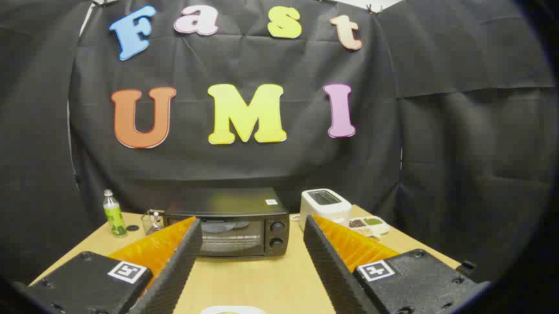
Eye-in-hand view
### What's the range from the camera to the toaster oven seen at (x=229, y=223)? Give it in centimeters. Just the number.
49.9

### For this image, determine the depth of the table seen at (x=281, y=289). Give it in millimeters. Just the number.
433

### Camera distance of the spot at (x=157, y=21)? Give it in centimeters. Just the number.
74.7

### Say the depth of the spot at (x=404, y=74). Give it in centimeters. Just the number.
101.4

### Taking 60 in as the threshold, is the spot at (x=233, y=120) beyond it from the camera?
no

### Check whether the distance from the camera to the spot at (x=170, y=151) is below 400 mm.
no

